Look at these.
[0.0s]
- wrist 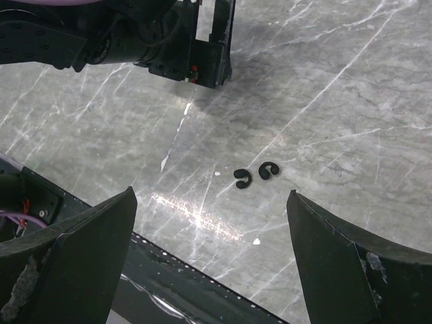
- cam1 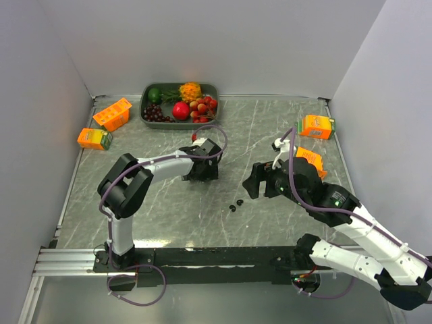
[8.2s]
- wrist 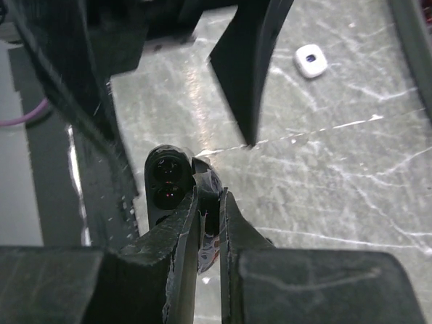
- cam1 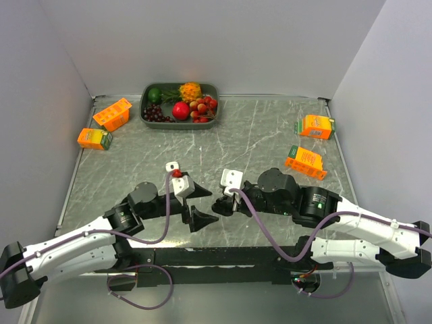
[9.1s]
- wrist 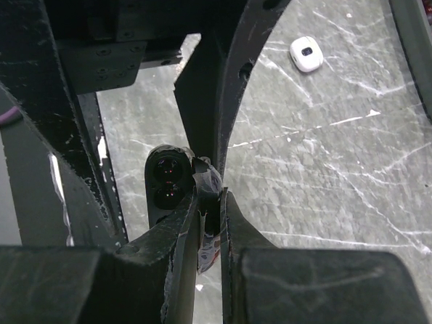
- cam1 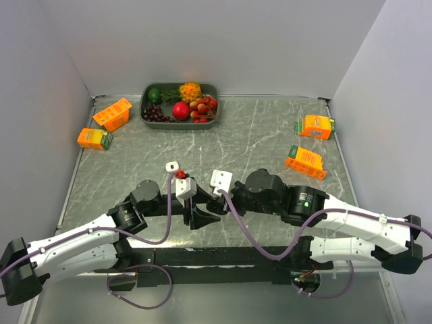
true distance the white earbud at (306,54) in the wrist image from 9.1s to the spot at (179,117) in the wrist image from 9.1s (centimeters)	22
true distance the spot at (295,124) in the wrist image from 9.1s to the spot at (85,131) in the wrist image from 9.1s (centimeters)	37
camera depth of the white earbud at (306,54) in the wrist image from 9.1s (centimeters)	44
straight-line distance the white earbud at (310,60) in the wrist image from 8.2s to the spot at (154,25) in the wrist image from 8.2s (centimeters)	36
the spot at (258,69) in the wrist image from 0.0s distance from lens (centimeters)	40
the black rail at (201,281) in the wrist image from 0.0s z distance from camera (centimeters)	39
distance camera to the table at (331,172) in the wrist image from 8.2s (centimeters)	45
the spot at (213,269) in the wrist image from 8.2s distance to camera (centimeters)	39
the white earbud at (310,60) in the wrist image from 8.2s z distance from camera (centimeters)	47
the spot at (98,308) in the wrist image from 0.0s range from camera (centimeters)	11
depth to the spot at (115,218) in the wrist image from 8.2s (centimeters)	38
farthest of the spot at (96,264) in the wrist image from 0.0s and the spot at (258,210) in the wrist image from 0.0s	spot at (258,210) in the wrist image from 0.0s
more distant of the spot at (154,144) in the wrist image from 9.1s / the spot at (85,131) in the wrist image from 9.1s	spot at (154,144) in the wrist image from 9.1s
